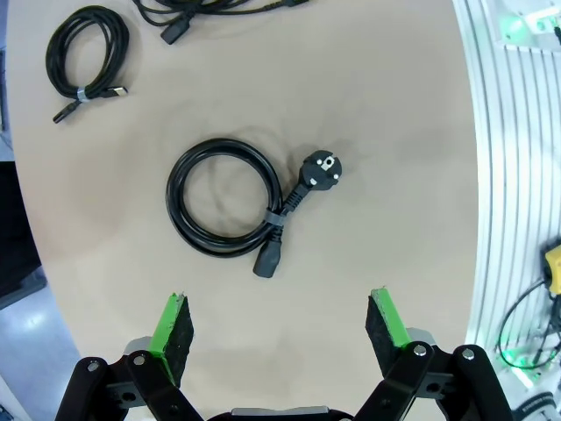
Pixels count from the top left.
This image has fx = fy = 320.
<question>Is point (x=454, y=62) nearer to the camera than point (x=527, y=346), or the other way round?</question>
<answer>Point (x=454, y=62)</answer>
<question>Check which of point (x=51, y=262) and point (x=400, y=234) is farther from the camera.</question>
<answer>Point (x=51, y=262)</answer>
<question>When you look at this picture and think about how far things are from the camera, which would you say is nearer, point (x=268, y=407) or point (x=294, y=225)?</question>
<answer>Point (x=294, y=225)</answer>
